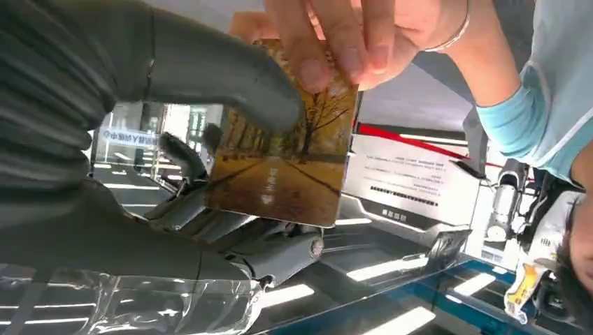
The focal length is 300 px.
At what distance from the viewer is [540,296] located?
1.51m

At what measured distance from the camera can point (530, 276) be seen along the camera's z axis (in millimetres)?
1494

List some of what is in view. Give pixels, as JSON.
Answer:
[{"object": "card", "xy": [287, 164]}]
